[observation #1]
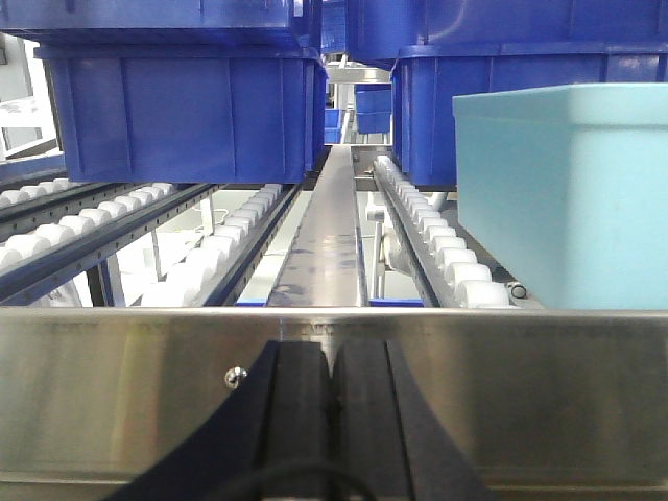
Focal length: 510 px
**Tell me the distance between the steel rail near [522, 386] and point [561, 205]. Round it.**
~0.10 meters

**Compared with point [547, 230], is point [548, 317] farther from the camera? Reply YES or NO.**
NO

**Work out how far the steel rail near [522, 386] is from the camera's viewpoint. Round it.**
~0.19 meters

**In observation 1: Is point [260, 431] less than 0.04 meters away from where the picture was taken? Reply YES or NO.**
NO

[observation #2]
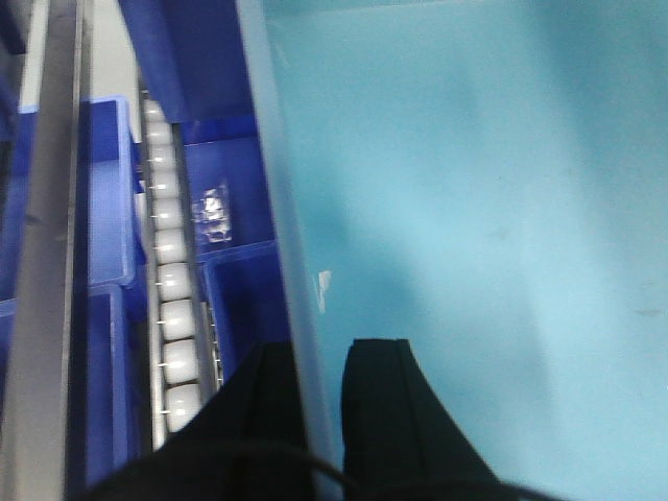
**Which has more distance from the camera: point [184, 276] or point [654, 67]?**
point [184, 276]

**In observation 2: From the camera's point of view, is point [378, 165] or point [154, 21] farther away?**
point [154, 21]

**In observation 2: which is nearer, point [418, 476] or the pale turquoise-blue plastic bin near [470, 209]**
point [418, 476]

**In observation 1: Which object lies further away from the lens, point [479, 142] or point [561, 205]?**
point [479, 142]

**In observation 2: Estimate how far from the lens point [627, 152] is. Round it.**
~0.21 meters

